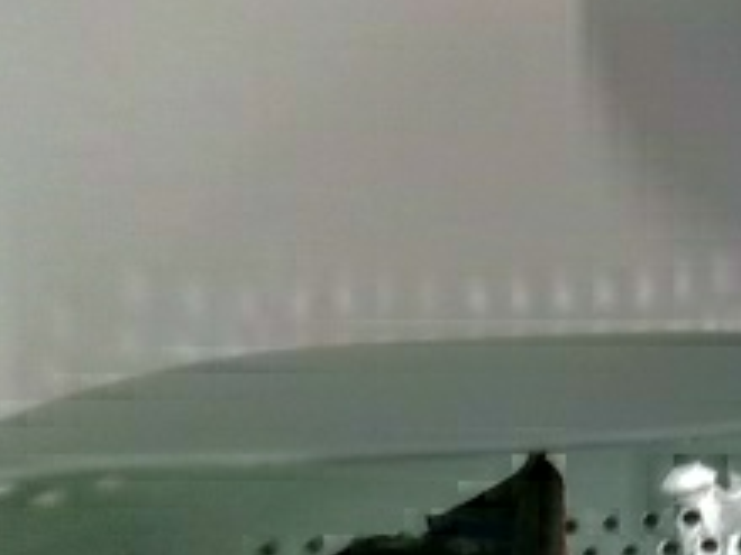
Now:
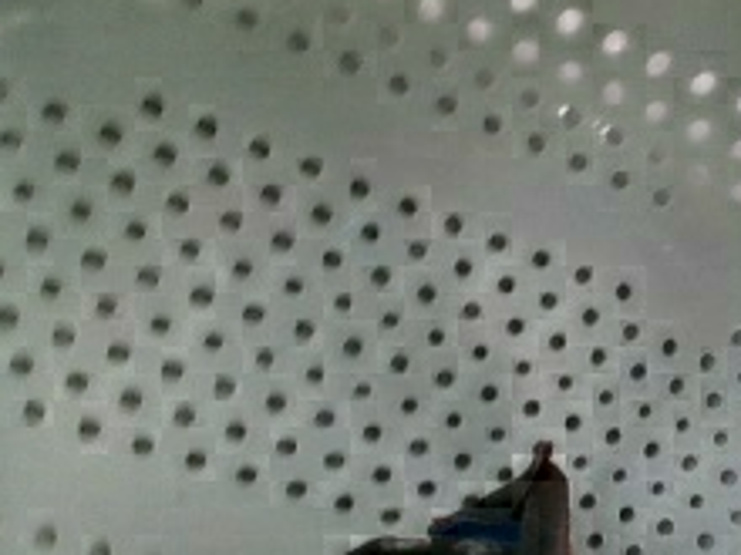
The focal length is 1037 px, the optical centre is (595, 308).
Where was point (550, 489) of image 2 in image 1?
on the gripper
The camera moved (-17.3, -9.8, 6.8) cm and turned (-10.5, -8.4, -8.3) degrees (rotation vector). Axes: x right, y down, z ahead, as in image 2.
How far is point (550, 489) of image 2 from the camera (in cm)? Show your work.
In image 1: it moves with the camera, so can't triangulate
Depth by eye: about 14.5 cm
